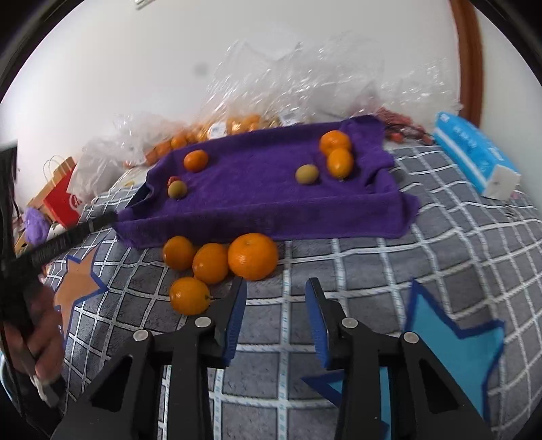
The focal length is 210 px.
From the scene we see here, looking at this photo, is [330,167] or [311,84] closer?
[330,167]

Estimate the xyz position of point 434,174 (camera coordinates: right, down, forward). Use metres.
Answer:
(0.215, -0.077, 0.214)

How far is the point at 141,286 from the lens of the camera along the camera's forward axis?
180mm

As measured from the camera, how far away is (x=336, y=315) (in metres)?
0.08

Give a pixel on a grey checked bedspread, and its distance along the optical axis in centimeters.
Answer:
(338, 270), 16.0 centimeters

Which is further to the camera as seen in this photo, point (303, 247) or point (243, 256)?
point (303, 247)

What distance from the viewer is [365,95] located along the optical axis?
27.6 cm

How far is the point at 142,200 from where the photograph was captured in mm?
247

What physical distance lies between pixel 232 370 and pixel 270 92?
1.479ft

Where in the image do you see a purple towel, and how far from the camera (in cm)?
[257,189], 24.9 cm

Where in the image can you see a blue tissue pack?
(474, 156)

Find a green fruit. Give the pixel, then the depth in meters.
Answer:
[307, 174], 0.228 meters

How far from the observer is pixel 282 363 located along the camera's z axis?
0.11m

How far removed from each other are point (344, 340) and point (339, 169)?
0.20 meters

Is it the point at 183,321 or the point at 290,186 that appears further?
the point at 290,186

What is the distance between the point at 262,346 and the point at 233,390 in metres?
0.04

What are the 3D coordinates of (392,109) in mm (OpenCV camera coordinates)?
(240, -249, 326)

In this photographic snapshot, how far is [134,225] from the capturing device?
0.20 m

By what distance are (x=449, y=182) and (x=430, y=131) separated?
0.20 metres

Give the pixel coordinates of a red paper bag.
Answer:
(64, 200)

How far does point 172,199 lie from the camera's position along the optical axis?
10.57 inches

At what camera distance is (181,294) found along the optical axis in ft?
0.47
